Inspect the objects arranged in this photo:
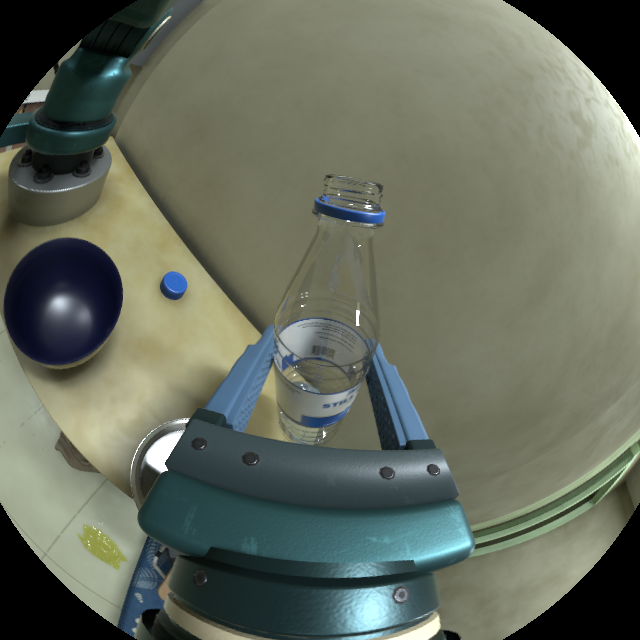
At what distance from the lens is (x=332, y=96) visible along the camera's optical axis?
0.480 ft

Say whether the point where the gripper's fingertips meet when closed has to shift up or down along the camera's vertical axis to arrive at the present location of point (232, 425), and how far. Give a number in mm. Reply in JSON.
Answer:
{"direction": "down", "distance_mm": 22}

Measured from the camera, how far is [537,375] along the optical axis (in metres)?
0.237

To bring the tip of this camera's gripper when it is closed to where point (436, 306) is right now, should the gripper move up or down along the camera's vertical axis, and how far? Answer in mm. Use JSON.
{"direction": "up", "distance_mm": 32}

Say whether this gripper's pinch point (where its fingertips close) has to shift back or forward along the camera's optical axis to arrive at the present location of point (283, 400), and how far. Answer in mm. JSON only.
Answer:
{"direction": "back", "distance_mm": 26}

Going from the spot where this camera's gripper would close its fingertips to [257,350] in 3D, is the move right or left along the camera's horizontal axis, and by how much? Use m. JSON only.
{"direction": "left", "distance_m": 0.037}

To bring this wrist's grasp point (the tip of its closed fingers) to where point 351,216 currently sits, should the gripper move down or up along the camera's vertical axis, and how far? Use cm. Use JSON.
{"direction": "up", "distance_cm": 5.4}

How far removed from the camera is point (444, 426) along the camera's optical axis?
331mm

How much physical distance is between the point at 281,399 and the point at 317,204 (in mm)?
122

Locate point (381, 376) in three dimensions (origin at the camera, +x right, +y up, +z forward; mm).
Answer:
(34, -31, 116)

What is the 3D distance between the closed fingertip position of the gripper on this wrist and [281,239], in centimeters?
13.9

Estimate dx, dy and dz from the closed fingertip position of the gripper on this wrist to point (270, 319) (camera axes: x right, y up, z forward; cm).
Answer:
(-6.9, 1.7, 13.0)

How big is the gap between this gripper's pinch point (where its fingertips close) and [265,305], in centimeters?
14.7

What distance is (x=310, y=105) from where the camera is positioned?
156 millimetres

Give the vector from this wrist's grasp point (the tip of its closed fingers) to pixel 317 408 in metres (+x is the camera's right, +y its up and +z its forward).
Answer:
(-0.003, -0.037, -0.039)

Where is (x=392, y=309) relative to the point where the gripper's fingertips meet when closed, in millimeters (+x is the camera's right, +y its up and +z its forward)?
(83, 29, 84)

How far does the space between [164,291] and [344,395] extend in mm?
207

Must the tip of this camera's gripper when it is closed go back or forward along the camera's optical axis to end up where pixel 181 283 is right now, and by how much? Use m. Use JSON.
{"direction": "forward", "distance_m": 0.043}

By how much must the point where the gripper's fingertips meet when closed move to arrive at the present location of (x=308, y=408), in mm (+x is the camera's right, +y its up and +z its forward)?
(-9, -38, -38)
